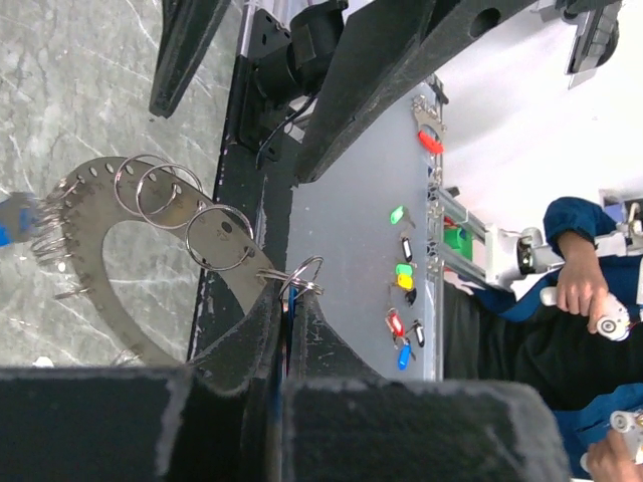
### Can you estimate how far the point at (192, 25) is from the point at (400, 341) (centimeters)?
69.0 cm

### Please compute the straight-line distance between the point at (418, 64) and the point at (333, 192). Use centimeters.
Around 51.0 cm, point to point.

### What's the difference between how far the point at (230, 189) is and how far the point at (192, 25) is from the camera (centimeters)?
37.9 cm behind.

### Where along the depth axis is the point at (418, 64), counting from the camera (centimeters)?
14.4 cm or so.

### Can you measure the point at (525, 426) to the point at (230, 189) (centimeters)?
Looks like 48.8 cm.

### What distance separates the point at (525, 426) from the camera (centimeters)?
It's 3.2 cm away.

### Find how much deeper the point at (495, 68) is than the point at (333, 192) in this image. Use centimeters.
By about 68.6 cm.

